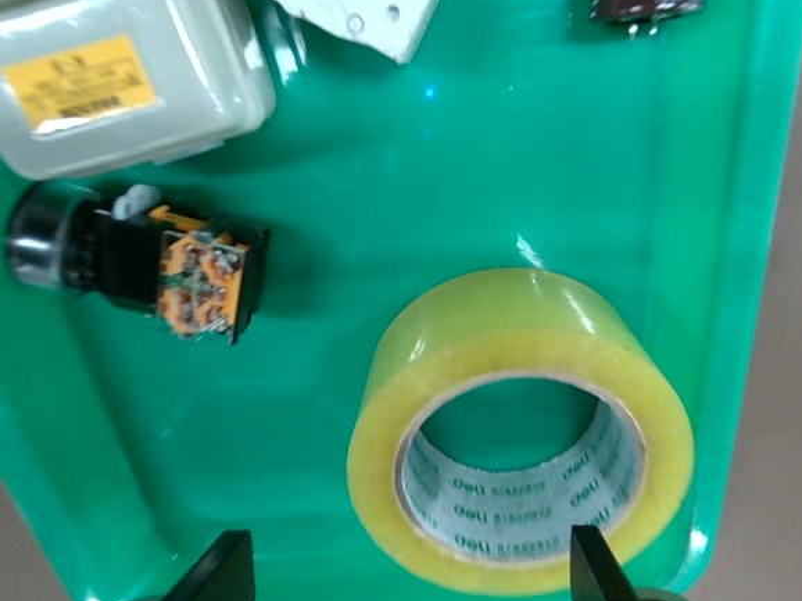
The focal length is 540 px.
- left or right: which way must the tape @ (521, 432) be moved to line up with the gripper?
- Left.
- Would a 3.3 cm advance of the gripper push its fingertips past the spot where they're even with the tape @ (521, 432)?
- No.
- Direction check: does moving the grey switch box @ (125, 79) to the tape @ (521, 432) mean going left or right in the image?
- Right.
- Picture-wise, is the tape @ (521, 432) up or down from the grey switch box @ (125, 79)?
- Down.
- With respect to the camera, is the tape @ (521, 432) moved farther or closer when it's brought to the grey switch box @ (125, 79)?
- Closer.
